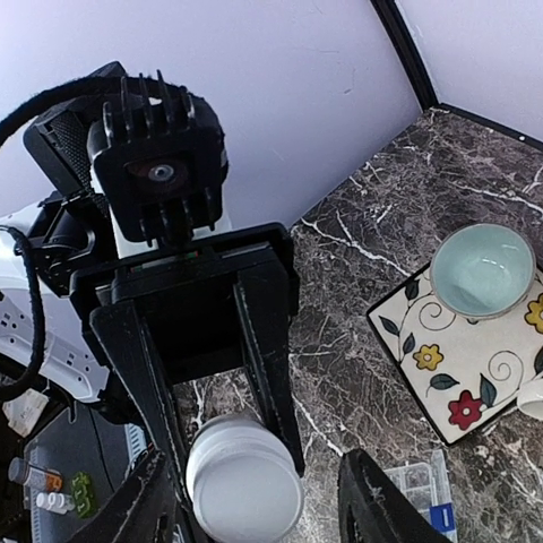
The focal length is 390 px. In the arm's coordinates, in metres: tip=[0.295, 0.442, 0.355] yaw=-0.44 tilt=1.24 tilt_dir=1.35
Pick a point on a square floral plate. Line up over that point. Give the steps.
Square floral plate: pixel (465, 370)
Where the gripper would land: (256, 469)
Gap right in the picture: about 0.059 m
Gap up in the picture: about 0.146 m
Picture right, in the arm's axes = (cos(yaw), sin(yaw)) = (cos(-0.44), sin(-0.44)) = (0.905, -0.426)
Picture up, in the arm's axes = (-sin(yaw), cos(yaw)) = (0.426, 0.905)
Move = gap right * picture right + gap up * picture up = 0.059 * (0.905, -0.426) + 0.146 * (0.426, 0.905) = (0.116, 0.107) m
New position = tip + move = (0.295, 0.442) + (0.116, 0.107) = (0.411, 0.549) m
Distance to move = sqrt(0.116^2 + 0.107^2) = 0.158 m
Lined up already (within 0.02 m)? 0.158 >= 0.02, so no
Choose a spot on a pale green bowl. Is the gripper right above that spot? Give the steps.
Pale green bowl: pixel (483, 265)
Where the gripper would land: (256, 469)
Gap right in the picture: about 0.120 m
Gap up in the picture: about 0.245 m
Picture right, in the arm's axes = (cos(yaw), sin(yaw)) = (cos(-0.44), sin(-0.44)) = (0.905, -0.426)
Picture up, in the arm's axes = (-sin(yaw), cos(yaw)) = (0.426, 0.905)
Move = gap right * picture right + gap up * picture up = 0.120 * (0.905, -0.426) + 0.245 * (0.426, 0.905) = (0.213, 0.171) m
New position = tip + move = (0.295, 0.442) + (0.213, 0.171) = (0.508, 0.613) m
Distance to move = sqrt(0.213^2 + 0.171^2) = 0.273 m
Lined up (within 0.02 m)? 0.273 >= 0.02, so no
